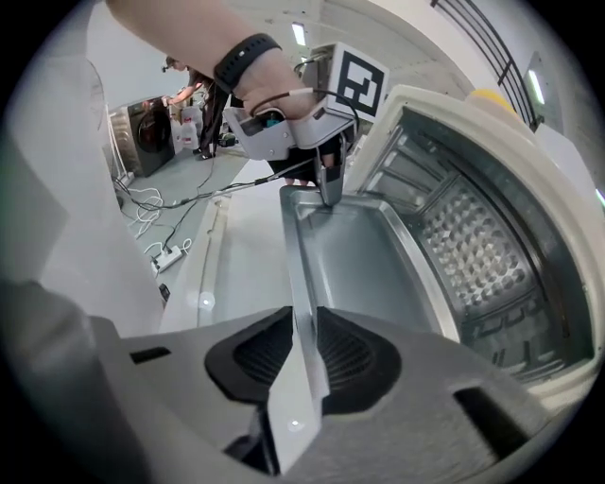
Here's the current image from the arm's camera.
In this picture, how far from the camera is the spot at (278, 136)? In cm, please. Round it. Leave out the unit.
12
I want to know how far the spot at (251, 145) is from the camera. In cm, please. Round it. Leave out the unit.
12
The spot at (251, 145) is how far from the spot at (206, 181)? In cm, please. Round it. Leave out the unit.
195
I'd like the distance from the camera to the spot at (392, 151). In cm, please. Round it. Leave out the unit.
18
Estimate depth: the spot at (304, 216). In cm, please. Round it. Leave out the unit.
20
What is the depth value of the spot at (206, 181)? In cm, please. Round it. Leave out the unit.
154
